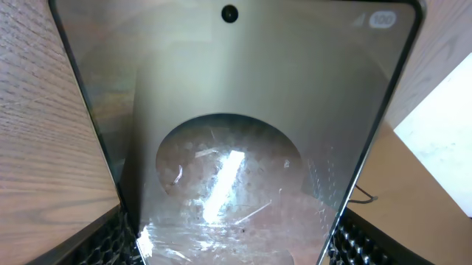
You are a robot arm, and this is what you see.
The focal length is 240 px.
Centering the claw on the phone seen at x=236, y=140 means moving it 0.000 m right and 0.036 m up.
